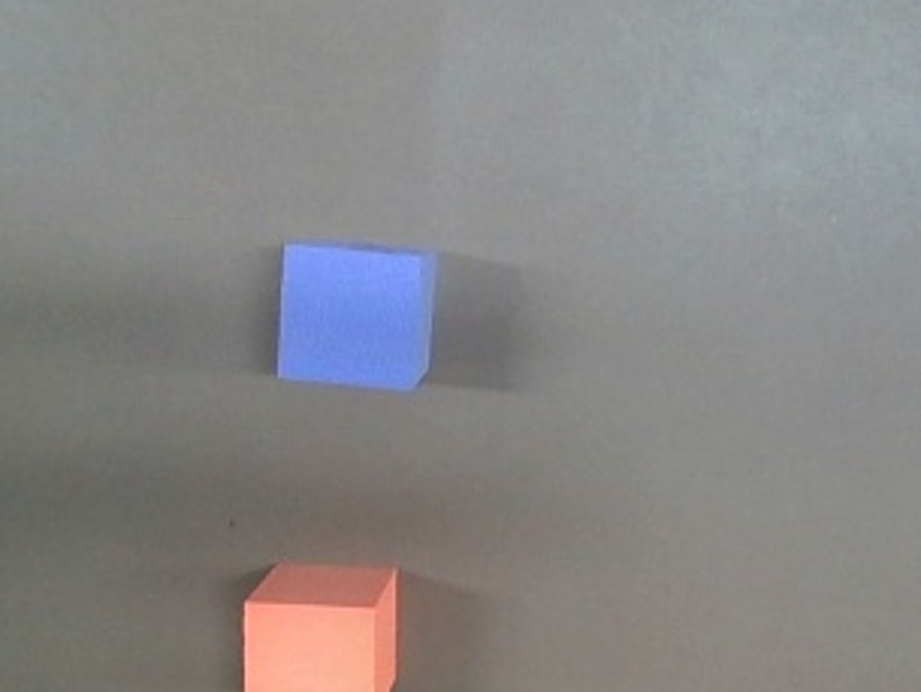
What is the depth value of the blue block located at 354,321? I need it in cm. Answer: 51.6 cm.
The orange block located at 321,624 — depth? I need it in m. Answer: 0.547 m from the camera.
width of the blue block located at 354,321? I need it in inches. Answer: Approximately 2.6 in.
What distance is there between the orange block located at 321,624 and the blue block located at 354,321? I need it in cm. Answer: Best guess: 14.4 cm.
